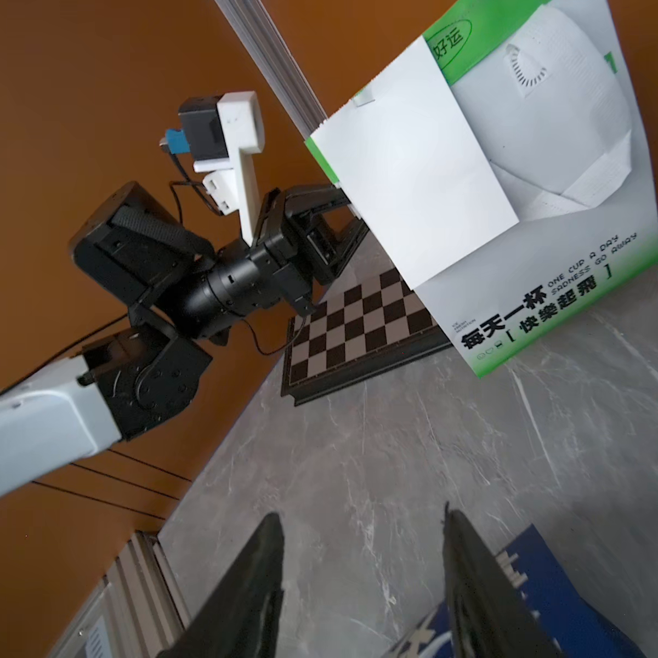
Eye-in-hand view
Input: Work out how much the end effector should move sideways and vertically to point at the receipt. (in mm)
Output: right by 31 mm, up by 61 mm
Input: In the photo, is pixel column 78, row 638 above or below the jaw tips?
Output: below
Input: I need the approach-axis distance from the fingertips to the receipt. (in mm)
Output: ~209 mm
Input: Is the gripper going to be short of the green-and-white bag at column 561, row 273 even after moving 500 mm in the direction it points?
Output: no
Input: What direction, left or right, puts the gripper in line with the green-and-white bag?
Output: right
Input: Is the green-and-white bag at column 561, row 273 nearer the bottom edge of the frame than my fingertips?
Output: no
